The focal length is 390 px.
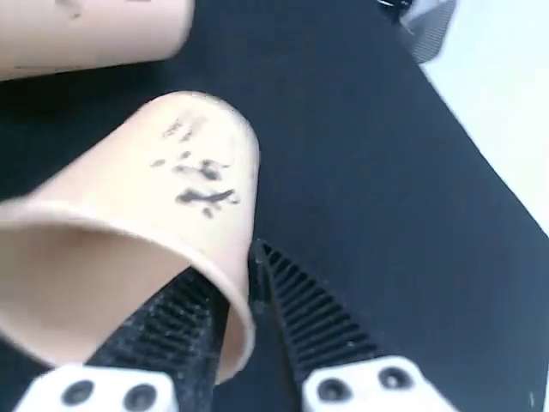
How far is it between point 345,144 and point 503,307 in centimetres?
26.4

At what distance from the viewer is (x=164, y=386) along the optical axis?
2.98 inches

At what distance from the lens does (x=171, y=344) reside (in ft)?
0.30

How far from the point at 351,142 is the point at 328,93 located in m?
0.04

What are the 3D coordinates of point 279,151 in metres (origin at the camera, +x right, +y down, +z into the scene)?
(-0.002, -0.037, 0.259)

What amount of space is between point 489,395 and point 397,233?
190 millimetres

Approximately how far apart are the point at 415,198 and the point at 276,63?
6.74 inches

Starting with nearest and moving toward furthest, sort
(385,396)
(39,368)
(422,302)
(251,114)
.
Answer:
(385,396), (39,368), (251,114), (422,302)

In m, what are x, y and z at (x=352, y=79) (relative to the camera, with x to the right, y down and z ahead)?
(0.057, -0.103, 0.315)

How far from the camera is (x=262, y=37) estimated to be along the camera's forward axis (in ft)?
0.87

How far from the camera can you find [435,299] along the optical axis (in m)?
0.34

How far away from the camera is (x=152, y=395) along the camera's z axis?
0.07m

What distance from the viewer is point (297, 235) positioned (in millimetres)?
258

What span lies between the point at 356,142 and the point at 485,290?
21.7 cm

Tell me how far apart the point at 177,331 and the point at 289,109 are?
0.665 ft

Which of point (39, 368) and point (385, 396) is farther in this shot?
point (39, 368)

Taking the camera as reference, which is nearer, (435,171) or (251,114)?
(251,114)

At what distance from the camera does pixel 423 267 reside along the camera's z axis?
339mm

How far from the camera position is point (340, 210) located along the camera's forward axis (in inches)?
11.29

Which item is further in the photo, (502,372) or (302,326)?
(502,372)

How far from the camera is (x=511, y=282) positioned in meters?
0.42

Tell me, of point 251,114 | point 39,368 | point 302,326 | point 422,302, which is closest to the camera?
point 302,326

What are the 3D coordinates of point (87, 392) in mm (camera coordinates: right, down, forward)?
(-38, 37, 76)
